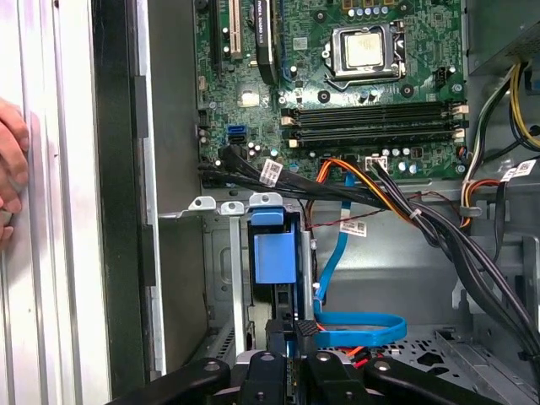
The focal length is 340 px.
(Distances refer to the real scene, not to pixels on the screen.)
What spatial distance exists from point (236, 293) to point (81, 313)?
267 millimetres

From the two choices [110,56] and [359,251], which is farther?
[359,251]

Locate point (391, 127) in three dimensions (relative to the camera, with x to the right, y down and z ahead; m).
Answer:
(0.110, -0.071, 0.298)

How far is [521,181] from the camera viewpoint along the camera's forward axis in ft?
0.74

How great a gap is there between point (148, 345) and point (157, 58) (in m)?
0.18

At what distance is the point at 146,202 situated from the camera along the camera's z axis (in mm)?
172

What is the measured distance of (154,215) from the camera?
17.2cm

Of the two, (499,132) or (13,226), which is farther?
(13,226)

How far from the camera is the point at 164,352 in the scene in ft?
0.57

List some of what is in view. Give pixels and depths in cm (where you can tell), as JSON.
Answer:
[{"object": "disk", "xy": [276, 260], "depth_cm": 17.7}, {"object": "drive cage", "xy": [229, 279]}, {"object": "blue data cable", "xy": [363, 324]}, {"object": "motherboard", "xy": [337, 94], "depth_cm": 31.0}]

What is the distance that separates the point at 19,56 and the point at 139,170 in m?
0.32

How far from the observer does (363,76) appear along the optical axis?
304mm

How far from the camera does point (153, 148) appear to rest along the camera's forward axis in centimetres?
17.1

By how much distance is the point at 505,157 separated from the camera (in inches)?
11.99

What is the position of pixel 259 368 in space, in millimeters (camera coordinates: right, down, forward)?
(-3, 53, 109)

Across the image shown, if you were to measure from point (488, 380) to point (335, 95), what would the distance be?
0.25m

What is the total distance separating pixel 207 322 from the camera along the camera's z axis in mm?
328

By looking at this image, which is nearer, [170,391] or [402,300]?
[170,391]
